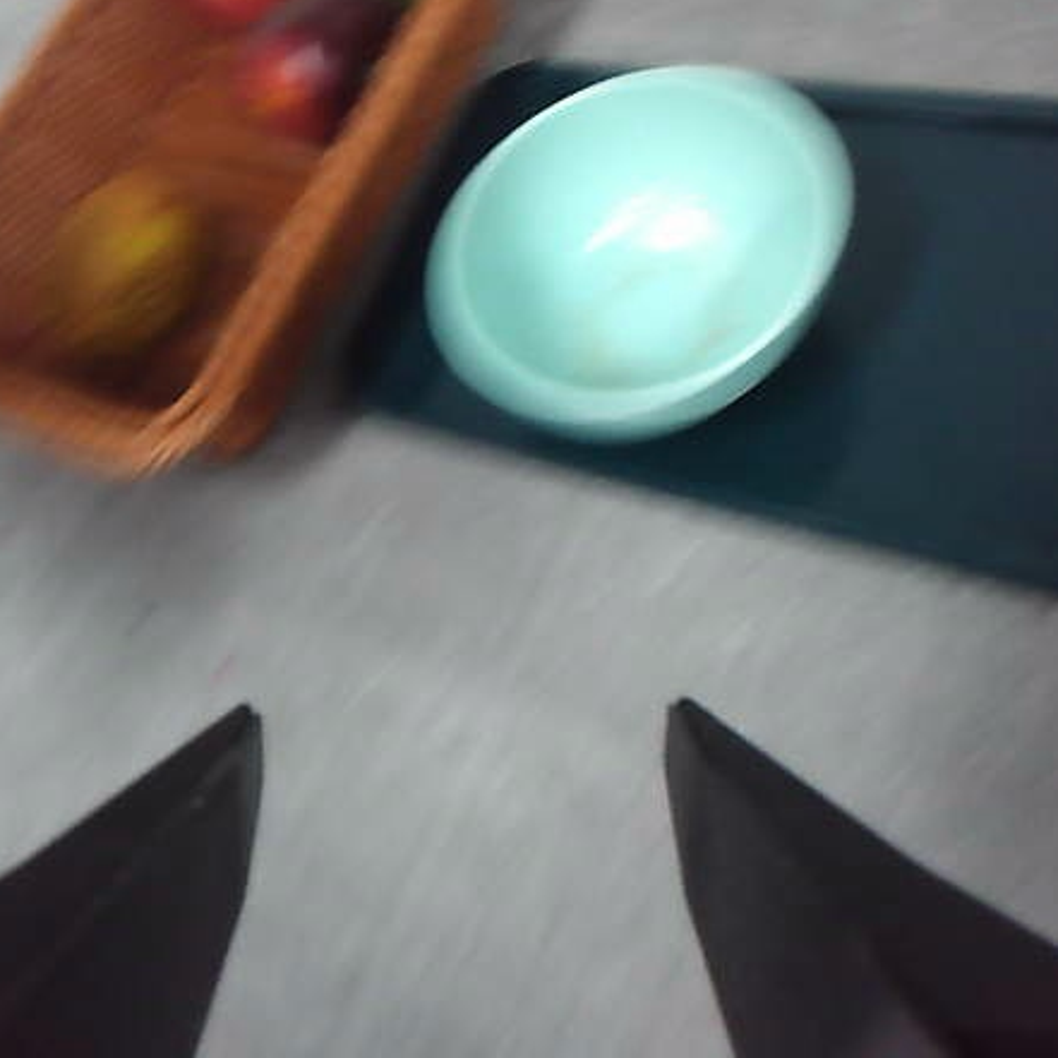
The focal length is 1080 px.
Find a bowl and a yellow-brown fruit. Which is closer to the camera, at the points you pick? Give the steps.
Bowl: pixel (641, 241), depth ≈ 38.1 cm
Yellow-brown fruit: pixel (130, 265), depth ≈ 42.5 cm
Comparison: 38.1 < 42.5
Answer: bowl
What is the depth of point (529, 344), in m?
0.368
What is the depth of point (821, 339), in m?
0.354
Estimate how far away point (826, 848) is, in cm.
8.7
